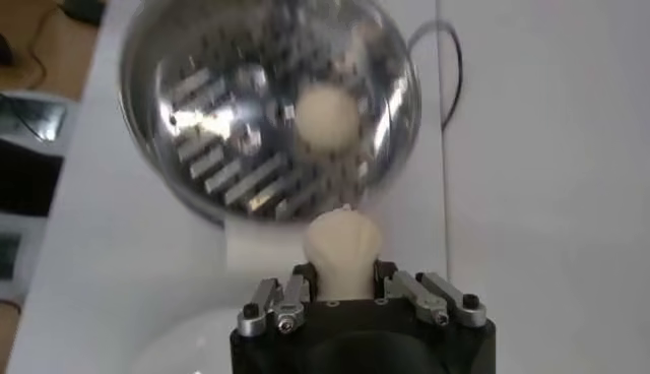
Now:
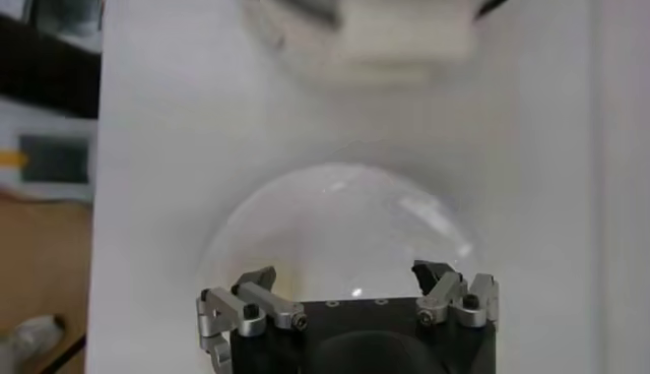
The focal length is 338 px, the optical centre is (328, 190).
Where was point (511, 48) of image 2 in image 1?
[384, 209]
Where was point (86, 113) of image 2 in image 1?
[23, 210]
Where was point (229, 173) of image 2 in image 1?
[144, 309]
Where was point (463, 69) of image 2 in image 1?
hidden
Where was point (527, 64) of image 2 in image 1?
[396, 222]
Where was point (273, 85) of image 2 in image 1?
[193, 235]
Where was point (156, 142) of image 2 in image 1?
[83, 281]
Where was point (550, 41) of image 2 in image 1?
[414, 205]
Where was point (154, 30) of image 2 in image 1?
[98, 187]
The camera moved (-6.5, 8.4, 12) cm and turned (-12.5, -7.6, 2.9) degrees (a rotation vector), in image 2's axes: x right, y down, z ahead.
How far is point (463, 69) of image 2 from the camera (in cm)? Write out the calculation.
In image 1: hidden, so can't triangulate
Depth by eye ~ 41.5 cm
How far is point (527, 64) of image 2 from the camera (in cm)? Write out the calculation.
In image 1: (396, 222)
Lens distortion: small
With the camera's turn undone = (396, 222) rotated by (12.5, 7.6, -2.9) degrees = (444, 143)
Parallax in x = 444 - 527 = -83 px
Pixels from centre = 444 - 328 = 116 px
Depth = (focal length * move right - pixels from centre * move ahead) / parallax = (338 * (-6.5) - 116 * 12) / (-83) = (-2197 - 1392) / (-83) = -3589 / (-83) = 43.2 cm
